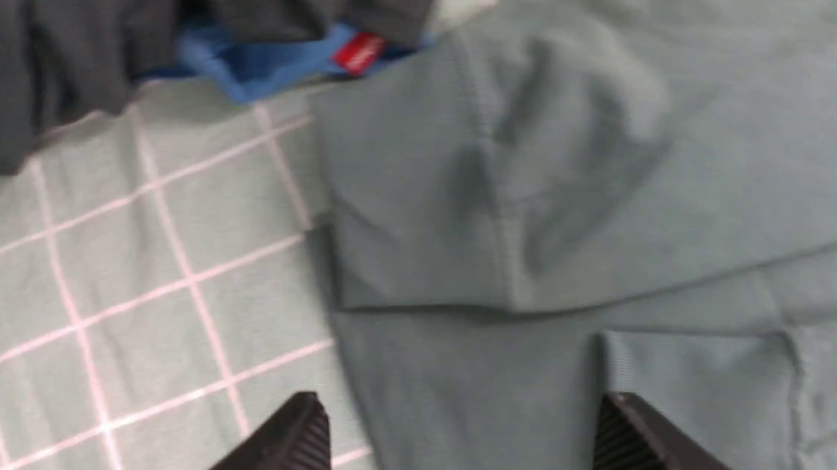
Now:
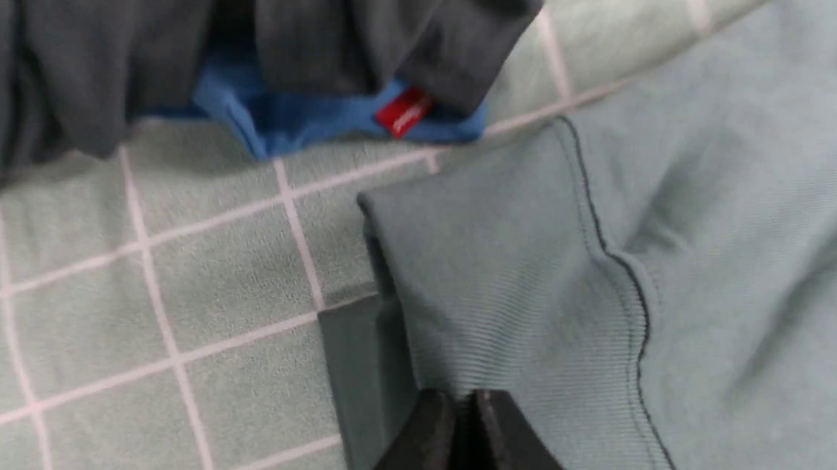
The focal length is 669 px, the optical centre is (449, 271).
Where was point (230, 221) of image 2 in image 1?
[225, 161]
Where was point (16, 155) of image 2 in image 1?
[44, 118]
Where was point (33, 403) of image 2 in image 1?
[76, 322]
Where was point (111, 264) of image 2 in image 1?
[131, 203]
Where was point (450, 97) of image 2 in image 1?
[390, 34]
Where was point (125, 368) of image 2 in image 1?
[150, 290]
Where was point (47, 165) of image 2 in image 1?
[71, 125]
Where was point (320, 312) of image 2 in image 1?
[305, 232]
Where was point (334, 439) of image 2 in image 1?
[329, 341]
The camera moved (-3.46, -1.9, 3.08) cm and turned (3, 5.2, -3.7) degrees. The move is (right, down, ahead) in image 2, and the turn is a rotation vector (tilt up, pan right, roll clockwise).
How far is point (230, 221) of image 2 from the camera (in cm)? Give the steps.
Same point in image 1: (225, 161)
Lens distortion: small
Without the rotation = (225, 161) rotated by (-3, -5.2, 3.7) degrees = (164, 177)
Shift in x = 164 - 230 = -66 px
Pixels from centre = 164 - 449 = -285 px
Depth = (focal length · move right - pixels from centre · move ahead) / shift = (669 · (-3.46) - (-285) · 3.08) / (-66) = (-2314.74 - (-877.8)) / (-66) = -1436.94 / (-66) = 21.8 cm
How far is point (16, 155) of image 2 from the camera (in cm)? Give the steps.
Same point in image 1: (44, 118)
Lens distortion: small
Without the rotation = (44, 118) rotated by (-3, -5.2, 3.7) degrees = (-28, 117)
Shift in x = -28 - 16 = -44 px
Pixels from centre = -28 - 449 = -477 px
Depth = (focal length · move right - pixels from centre · move ahead) / shift = (669 · (-3.46) - (-477) · 3.08) / (-44) = (-2314.74 - (-1469.16)) / (-44) = -845.58 / (-44) = 19.2 cm
